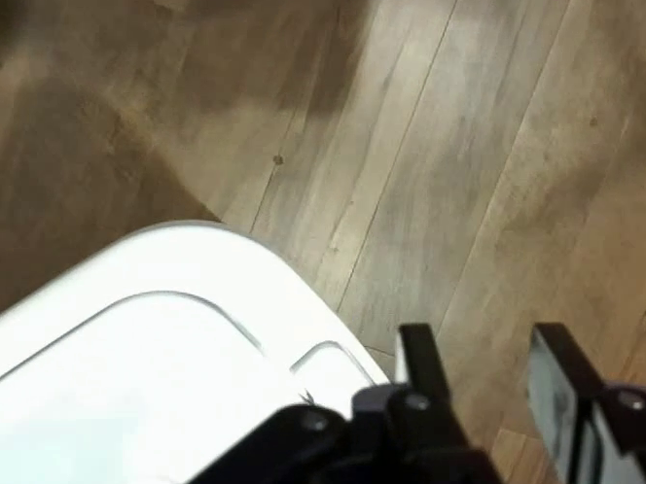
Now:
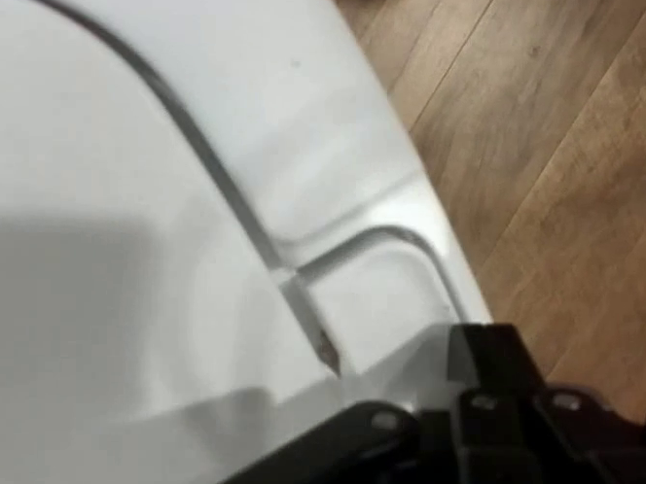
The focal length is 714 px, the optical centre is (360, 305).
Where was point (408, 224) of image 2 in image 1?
[333, 339]
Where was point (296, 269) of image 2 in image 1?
[287, 369]
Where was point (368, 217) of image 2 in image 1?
[313, 344]
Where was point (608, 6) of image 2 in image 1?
[512, 74]
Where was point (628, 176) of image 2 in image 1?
[557, 197]
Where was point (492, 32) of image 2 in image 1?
[427, 114]
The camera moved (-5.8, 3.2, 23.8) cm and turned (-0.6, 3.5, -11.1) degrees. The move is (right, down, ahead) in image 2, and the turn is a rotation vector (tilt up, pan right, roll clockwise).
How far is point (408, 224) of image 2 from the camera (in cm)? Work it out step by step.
In image 1: (333, 339)
Lens distortion: small
Without the rotation = (333, 339) rotated by (0.6, -3.5, 11.1) degrees = (284, 322)
Disparity in x = 284 - 408 = -124 px
Pixels from centre = 284 - 360 = -76 px
Depth = (focal length * move right - pixels from centre * move ahead) / disparity = (714 * (-5.8) - (-76) * 23.8) / (-124) = (-4141.2 - (-1808.8)) / (-124) = -2332.4 / (-124) = 18.8 cm
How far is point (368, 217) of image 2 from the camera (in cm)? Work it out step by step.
In image 1: (313, 344)
Lens distortion: small
Without the rotation = (313, 344) rotated by (0.6, -3.5, 11.1) degrees = (263, 323)
Disparity in y = 323 - 217 = 106 px
Pixels from centre = 323 - 305 = 18 px
Depth = (focal length * move down - pixels from centre * move ahead) / disparity = (714 * 3.2 - 18 * 23.8) / 106 = (2284.8 - 428.4) / 106 = 1856.4 / 106 = 17.5 cm
